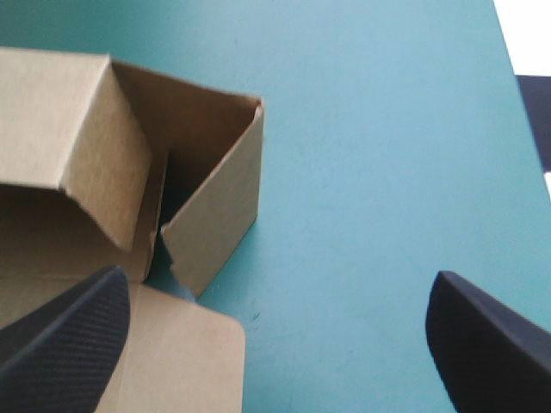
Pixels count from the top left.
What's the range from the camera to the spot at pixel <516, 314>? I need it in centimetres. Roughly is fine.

10 cm

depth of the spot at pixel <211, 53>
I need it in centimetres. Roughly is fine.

52 cm

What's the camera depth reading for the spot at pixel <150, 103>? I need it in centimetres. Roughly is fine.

32 cm

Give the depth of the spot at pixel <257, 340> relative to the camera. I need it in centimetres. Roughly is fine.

37 cm

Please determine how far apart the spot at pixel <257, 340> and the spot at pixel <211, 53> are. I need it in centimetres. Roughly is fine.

33 cm

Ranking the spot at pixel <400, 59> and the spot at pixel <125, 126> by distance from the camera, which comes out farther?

the spot at pixel <400, 59>

